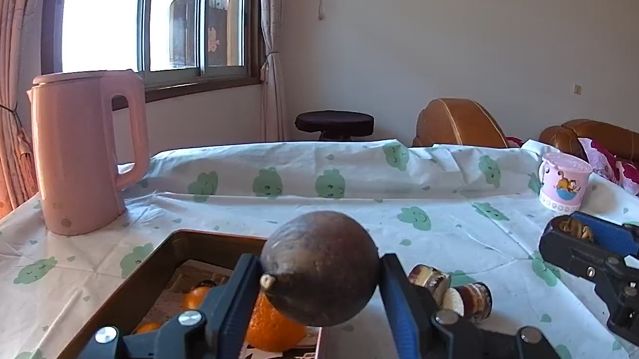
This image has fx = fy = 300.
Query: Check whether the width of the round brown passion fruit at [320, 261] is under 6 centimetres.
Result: yes
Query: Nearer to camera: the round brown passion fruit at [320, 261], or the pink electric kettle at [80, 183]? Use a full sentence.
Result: Comparing the round brown passion fruit at [320, 261] with the pink electric kettle at [80, 183], the nearer to the camera is the round brown passion fruit.
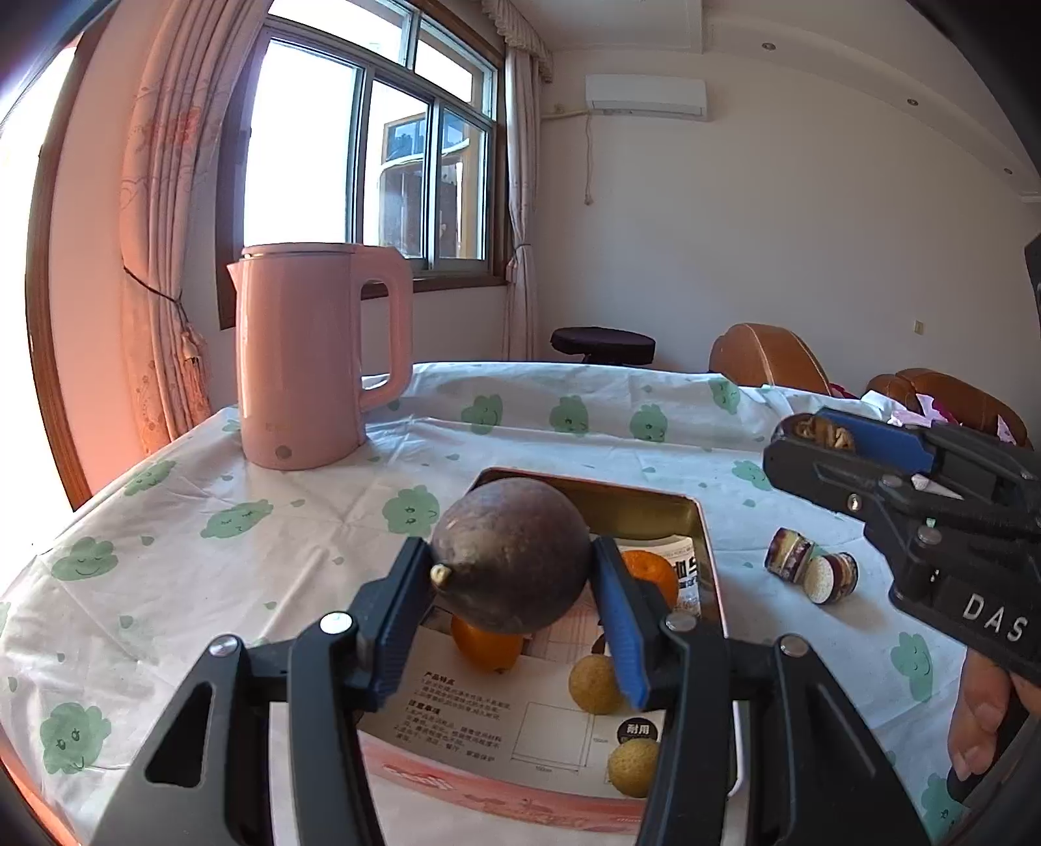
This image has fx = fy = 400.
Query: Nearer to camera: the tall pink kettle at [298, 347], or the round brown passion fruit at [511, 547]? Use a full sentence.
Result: Comparing the tall pink kettle at [298, 347] with the round brown passion fruit at [511, 547], the nearer to the camera is the round brown passion fruit.
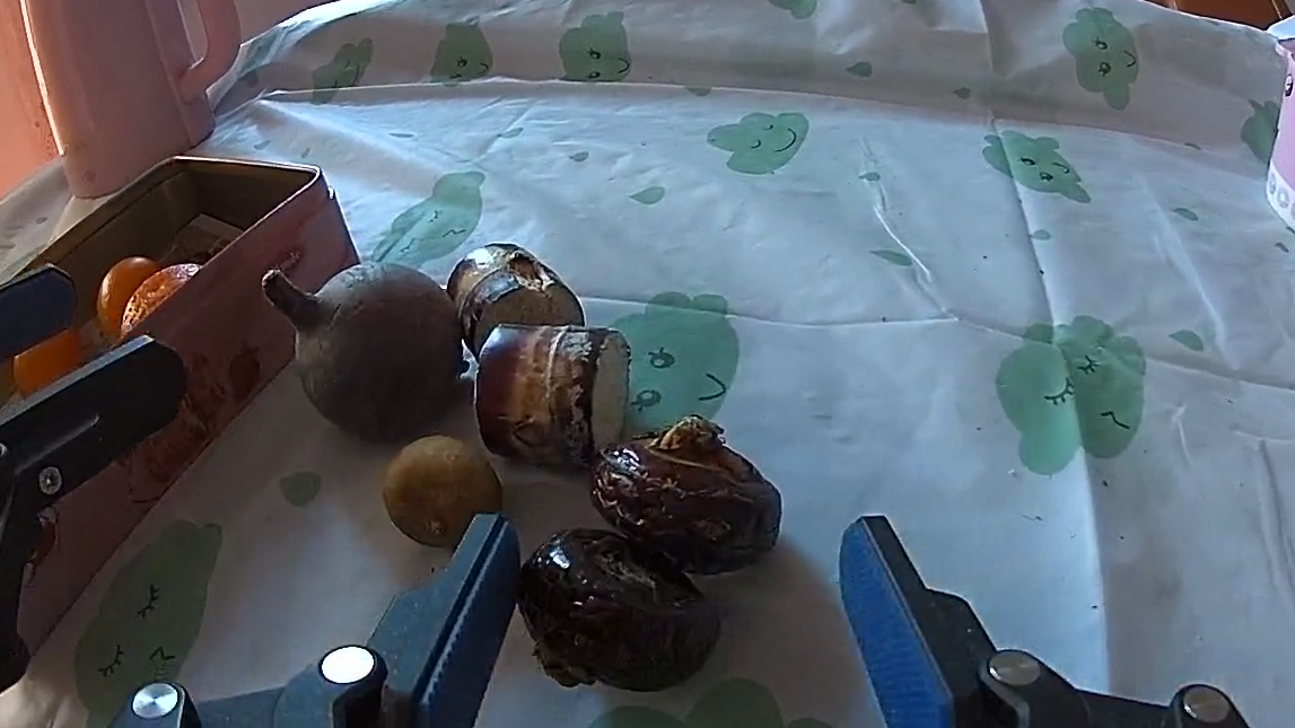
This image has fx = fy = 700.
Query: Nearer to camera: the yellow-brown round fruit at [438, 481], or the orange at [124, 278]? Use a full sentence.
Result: Comparing the yellow-brown round fruit at [438, 481] with the orange at [124, 278], the nearer to the camera is the yellow-brown round fruit.
